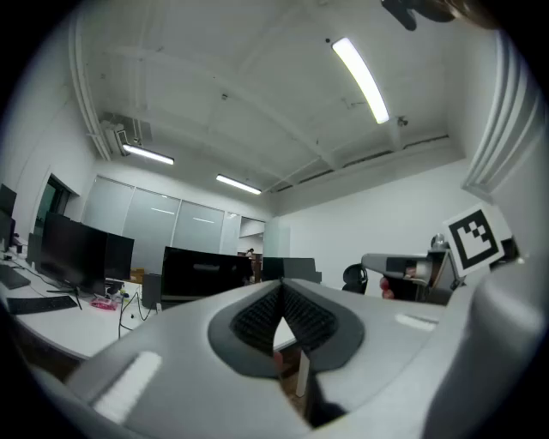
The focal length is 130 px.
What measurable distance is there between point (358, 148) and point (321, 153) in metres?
0.92

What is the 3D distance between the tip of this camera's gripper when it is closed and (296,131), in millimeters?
2527

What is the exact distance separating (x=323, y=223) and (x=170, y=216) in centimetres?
361.1

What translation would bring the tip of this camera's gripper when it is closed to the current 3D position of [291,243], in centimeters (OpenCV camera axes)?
(41.1, 67.8, 344.6)

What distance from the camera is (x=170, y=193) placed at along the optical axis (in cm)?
254.8

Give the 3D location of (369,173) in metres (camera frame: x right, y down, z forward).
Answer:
(2.037, -0.974, 2.388)

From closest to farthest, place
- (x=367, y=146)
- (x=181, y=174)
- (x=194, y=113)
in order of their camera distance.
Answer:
(x=194, y=113) < (x=367, y=146) < (x=181, y=174)

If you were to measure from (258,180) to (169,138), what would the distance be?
9.199 feet

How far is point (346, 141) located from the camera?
230.7 cm

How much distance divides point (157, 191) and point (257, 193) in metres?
2.48

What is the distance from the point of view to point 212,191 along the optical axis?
3.26 meters

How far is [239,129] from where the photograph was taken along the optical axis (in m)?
2.29

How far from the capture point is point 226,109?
6.006 feet

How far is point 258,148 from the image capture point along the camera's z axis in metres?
2.83

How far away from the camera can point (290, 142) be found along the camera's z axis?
259.8 centimetres

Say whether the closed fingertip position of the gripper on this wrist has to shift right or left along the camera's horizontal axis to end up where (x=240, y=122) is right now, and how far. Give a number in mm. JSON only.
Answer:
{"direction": "left", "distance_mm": 702}

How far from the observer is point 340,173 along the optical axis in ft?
9.44

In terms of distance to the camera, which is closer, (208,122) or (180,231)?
(208,122)

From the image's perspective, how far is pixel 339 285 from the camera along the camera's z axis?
7.617 feet

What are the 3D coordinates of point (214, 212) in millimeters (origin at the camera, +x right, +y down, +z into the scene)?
(-1623, -152, 3217)

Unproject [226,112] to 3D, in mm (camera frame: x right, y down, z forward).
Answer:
(-910, -1946, 1902)

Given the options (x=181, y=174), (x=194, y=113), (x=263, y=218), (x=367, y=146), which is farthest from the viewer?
(x=263, y=218)

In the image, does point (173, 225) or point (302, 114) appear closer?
point (302, 114)

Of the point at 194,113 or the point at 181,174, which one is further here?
the point at 181,174

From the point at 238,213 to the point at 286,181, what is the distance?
1.73 metres

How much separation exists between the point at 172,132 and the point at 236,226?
2.89 m

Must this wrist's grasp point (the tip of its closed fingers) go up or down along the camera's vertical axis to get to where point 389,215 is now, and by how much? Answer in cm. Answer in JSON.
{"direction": "up", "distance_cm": 9.6}
